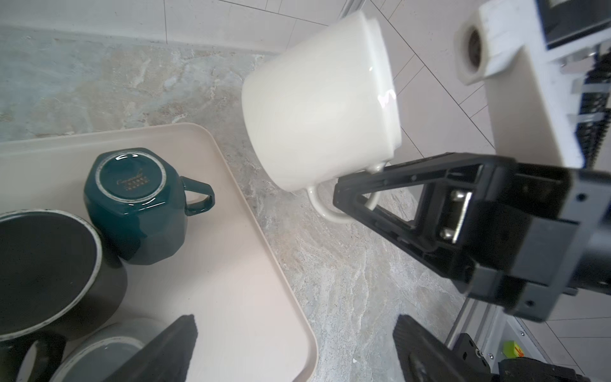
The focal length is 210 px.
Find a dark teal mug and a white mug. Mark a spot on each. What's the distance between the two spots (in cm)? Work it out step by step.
Dark teal mug: at (138, 210), depth ≈ 16.6 cm
White mug: at (321, 114), depth ≈ 12.5 cm
Difference across the image ≈ 14.7 cm
Depth difference = 16.6 - 12.5 = 4.1 cm
Distance = √(difference across the image² + depth difference²) = √(14.7² + 4.1²) = 15.3 cm
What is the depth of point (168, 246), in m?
0.223
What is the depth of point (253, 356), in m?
0.247
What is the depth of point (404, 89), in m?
0.561
